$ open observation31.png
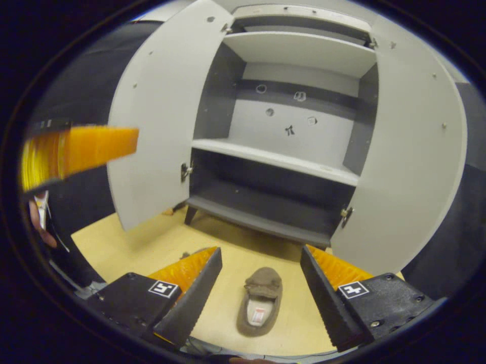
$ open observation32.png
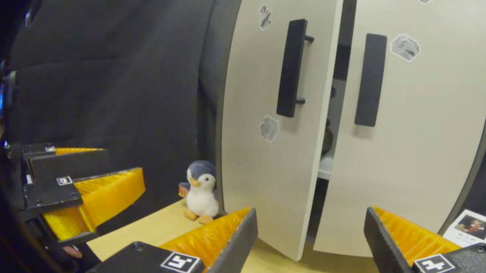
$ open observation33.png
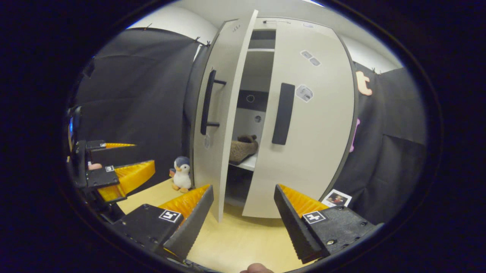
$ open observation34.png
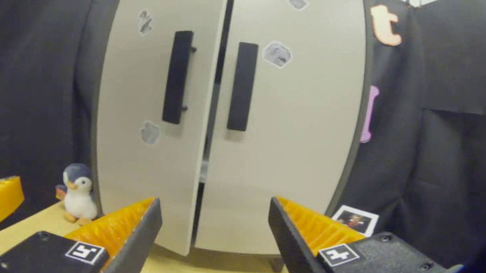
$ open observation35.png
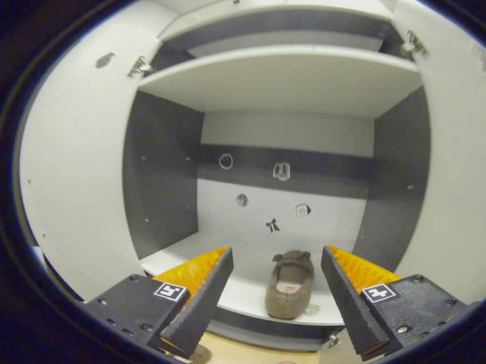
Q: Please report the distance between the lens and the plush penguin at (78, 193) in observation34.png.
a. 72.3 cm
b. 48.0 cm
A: b. 48.0 cm
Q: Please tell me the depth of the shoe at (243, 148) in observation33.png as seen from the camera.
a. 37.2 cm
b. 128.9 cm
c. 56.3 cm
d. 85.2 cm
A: a. 37.2 cm
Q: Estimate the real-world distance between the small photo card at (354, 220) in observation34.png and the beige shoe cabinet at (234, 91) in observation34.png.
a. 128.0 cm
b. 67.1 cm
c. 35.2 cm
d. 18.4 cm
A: b. 67.1 cm
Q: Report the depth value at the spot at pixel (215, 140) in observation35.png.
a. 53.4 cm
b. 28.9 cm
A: a. 53.4 cm
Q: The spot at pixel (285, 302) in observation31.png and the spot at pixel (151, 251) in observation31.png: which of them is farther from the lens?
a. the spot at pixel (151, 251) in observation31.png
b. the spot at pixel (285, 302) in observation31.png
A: a. the spot at pixel (151, 251) in observation31.png
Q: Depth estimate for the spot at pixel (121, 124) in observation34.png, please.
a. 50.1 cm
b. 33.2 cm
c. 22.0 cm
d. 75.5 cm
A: b. 33.2 cm
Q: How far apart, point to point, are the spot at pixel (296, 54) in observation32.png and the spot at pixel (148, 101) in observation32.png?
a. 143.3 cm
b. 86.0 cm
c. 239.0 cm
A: b. 86.0 cm
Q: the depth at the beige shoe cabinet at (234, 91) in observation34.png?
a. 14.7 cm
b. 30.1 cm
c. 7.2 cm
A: b. 30.1 cm
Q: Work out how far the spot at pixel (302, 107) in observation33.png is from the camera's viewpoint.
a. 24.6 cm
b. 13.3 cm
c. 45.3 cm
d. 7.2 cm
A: a. 24.6 cm
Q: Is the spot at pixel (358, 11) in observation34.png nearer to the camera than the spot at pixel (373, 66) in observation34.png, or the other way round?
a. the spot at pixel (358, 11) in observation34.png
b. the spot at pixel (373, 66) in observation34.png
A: a. the spot at pixel (358, 11) in observation34.png
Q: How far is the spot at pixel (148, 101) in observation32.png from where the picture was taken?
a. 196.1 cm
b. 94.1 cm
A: b. 94.1 cm
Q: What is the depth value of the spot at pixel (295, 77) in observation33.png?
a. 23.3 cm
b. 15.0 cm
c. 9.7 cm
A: a. 23.3 cm
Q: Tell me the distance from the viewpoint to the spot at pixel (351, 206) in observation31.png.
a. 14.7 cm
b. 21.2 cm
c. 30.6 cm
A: c. 30.6 cm
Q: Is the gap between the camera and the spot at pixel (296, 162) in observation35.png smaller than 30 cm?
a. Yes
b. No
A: b. No
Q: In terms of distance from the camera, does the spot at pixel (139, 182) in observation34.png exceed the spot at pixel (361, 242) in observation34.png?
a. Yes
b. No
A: a. Yes
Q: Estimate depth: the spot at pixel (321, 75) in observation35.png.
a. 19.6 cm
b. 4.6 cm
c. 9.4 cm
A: a. 19.6 cm
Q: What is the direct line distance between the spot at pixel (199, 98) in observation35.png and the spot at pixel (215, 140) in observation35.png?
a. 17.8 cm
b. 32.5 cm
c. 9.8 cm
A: a. 17.8 cm
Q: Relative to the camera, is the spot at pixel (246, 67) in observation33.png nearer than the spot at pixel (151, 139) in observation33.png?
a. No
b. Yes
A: b. Yes
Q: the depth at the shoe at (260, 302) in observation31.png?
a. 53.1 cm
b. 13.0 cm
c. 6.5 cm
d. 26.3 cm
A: d. 26.3 cm
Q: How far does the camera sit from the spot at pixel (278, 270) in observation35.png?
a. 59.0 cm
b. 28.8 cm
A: b. 28.8 cm
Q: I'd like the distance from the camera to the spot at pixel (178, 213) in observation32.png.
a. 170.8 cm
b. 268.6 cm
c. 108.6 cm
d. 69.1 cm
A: d. 69.1 cm
